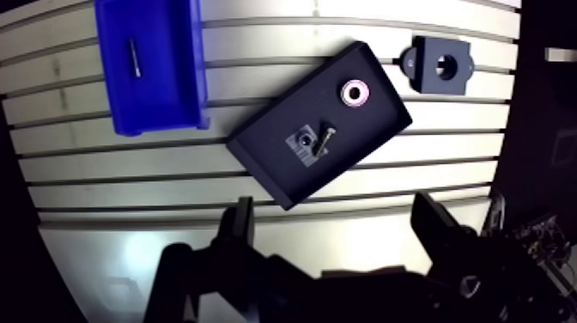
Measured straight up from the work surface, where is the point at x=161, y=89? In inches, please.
around 0 inches
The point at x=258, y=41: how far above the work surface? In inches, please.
around 0 inches
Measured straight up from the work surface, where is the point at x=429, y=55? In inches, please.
around 1 inch
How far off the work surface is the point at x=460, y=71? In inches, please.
around 1 inch
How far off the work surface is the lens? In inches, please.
around 16 inches
